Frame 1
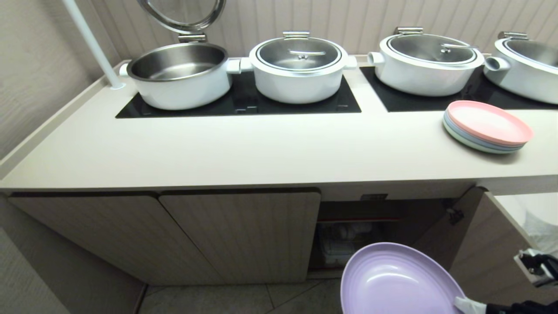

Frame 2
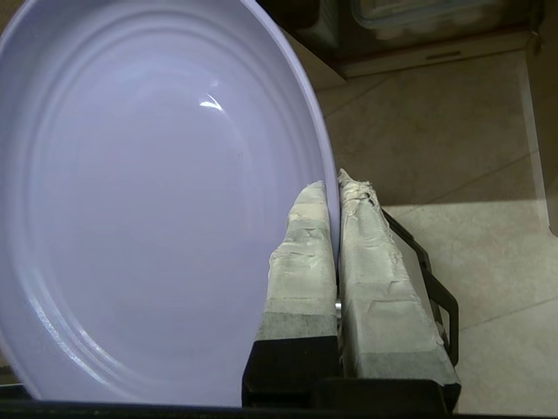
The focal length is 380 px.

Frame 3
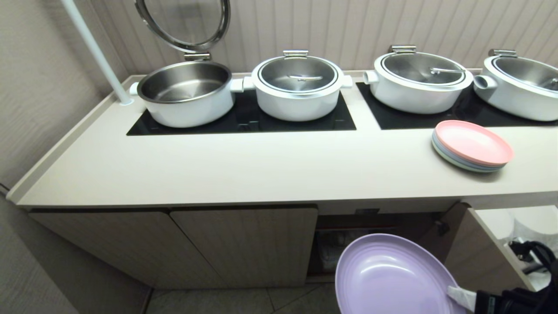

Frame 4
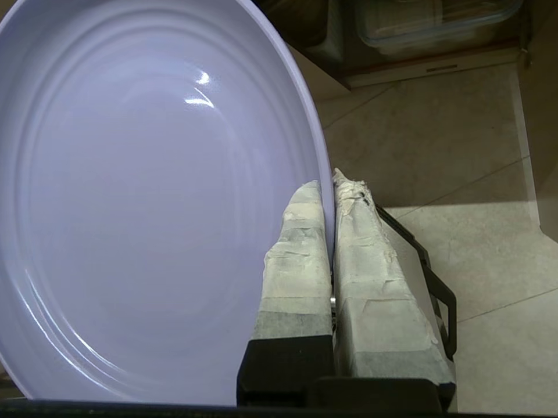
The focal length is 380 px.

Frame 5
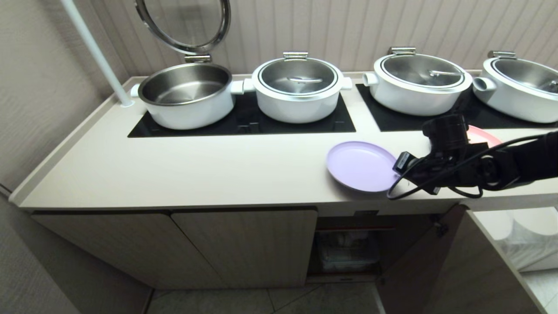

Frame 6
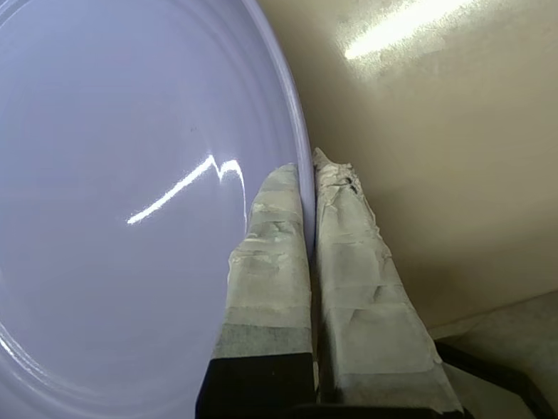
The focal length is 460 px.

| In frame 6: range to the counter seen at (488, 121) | 129 mm. |
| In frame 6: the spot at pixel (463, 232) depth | 138 mm. |
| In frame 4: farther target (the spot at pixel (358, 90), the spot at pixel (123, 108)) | The spot at pixel (358, 90). |
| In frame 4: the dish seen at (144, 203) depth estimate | 171 mm. |
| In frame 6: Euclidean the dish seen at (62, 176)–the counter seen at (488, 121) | 146 mm. |
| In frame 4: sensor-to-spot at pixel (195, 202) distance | 161 mm. |
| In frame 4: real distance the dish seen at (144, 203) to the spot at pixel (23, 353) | 90 mm. |
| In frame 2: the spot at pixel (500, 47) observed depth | 752 mm. |
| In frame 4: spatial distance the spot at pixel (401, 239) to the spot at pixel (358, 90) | 446 mm. |
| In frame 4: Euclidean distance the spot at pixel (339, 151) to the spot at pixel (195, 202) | 941 mm. |
